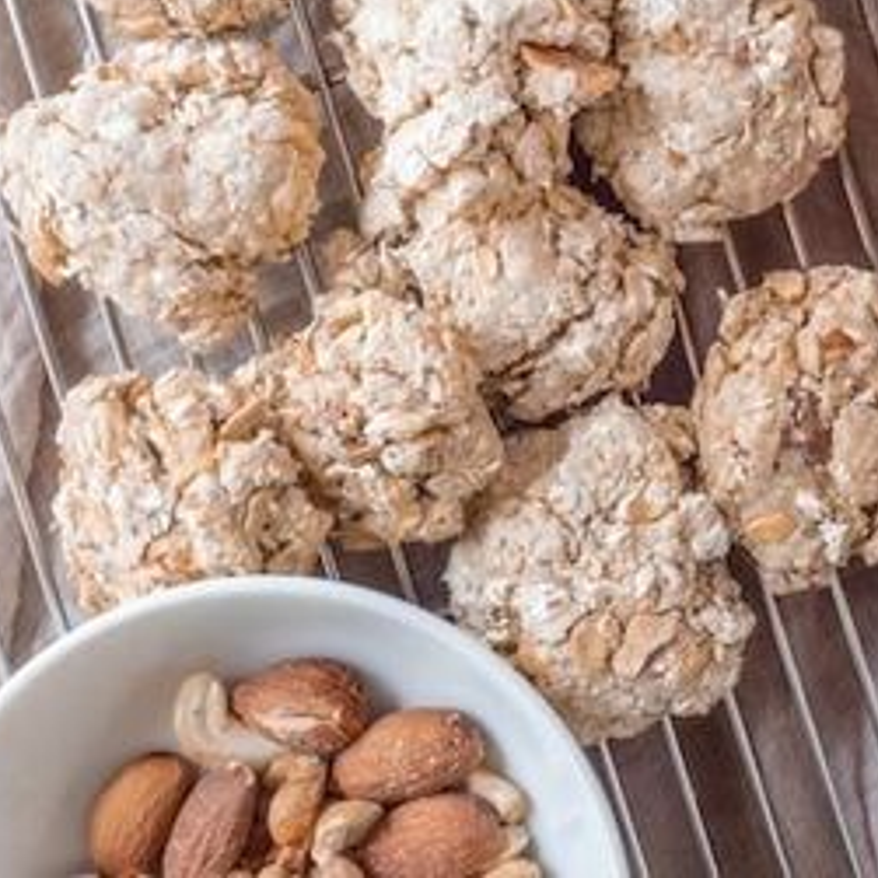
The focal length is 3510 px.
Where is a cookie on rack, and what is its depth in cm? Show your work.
Position in the image: (606, 571)
Edges: (557, 428), (655, 722)
Size in the image = sqrt((655 - 557)**2 + (722 - 428)**2) = 310 px
True size ~ 5.1 cm
Distance = focal length * true size / size in the image = 3510 * 5.1 / 310 = 57.7 cm
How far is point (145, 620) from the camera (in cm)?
55.3
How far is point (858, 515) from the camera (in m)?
0.586
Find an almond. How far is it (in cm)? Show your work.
Position in the image: (411, 757)
Edges: (334, 778), (480, 732)
Size in the image = sqrt((480 - 334)**2 + (778 - 732)**2) = 153 px
True size ~ 2.5 cm
Distance = focal length * true size / size in the image = 3510 * 2.5 / 153 = 57.4 cm
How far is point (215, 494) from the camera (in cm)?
55.7
